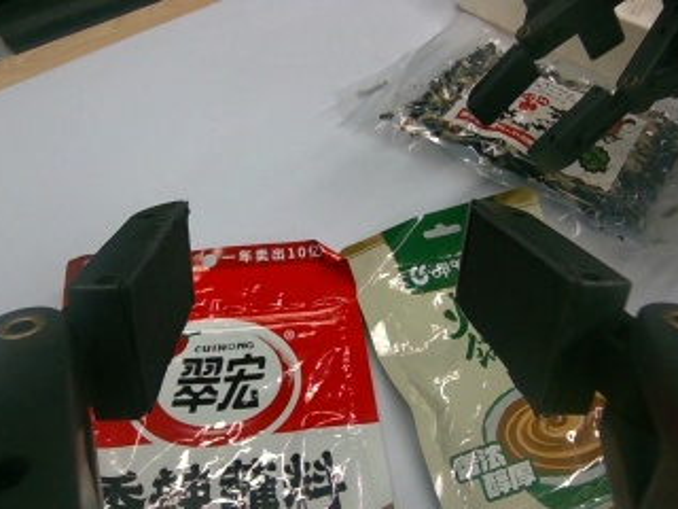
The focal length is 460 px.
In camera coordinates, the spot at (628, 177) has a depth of 32.1 cm.
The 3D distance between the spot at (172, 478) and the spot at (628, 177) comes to 32.8 cm.
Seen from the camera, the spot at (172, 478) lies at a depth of 19.5 cm.
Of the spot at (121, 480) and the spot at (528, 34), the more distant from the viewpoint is the spot at (528, 34).
